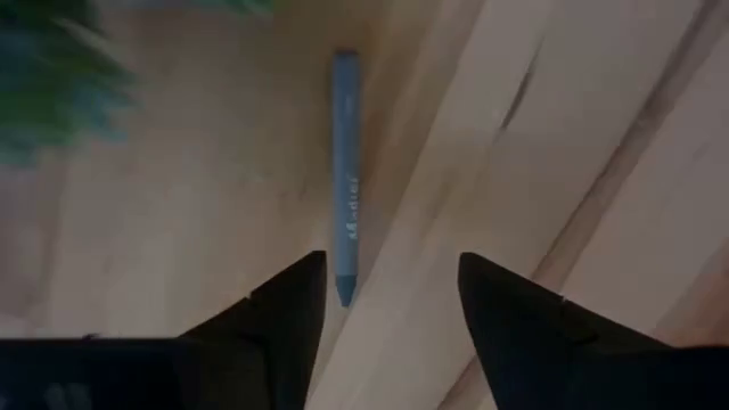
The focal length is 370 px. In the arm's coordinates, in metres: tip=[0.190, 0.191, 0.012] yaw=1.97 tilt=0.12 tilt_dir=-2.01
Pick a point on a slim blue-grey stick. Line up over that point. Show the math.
Slim blue-grey stick: pixel (345, 70)
Spot straight below the gripper: (400, 242)
Error right in the picture ≈ -0.019 m
Error up in the picture ≈ 0.059 m
Picture right, in the arm's axes = (cos(yaw), sin(yaw)) = (cos(1.97), sin(1.97)) = (-0.389, 0.921)
Picture up, in the arm's axes = (-sin(yaw), cos(yaw)) = (-0.921, -0.389)
Move = error right × picture right + error up × picture up = -0.019 × (-0.389, 0.921) + 0.059 × (-0.921, -0.389) = (-0.047, -0.040) m
Target = tip + move = (0.190, 0.191) + (-0.047, -0.040) = (0.143, 0.151) m
Distance to move = √((-0.047)² + (-0.040)²) = 0.062 m
Lined up before moving (within 0.02 m)? 0.062 ≥ 0.02, so no
